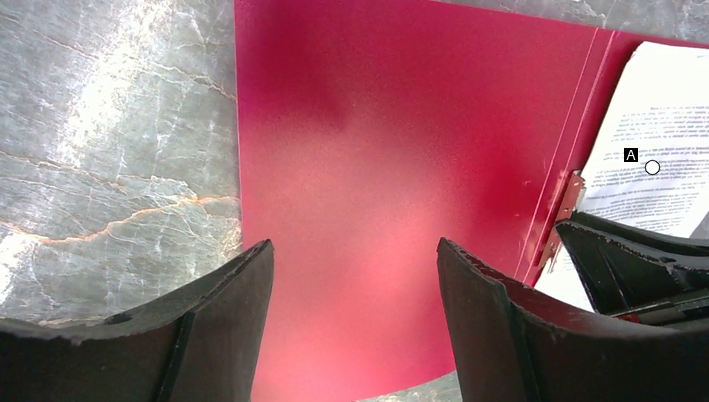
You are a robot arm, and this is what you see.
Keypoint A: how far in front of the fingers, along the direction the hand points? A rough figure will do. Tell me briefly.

Estimated 16 centimetres.

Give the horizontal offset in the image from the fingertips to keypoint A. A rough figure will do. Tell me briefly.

Something like 28 centimetres right.

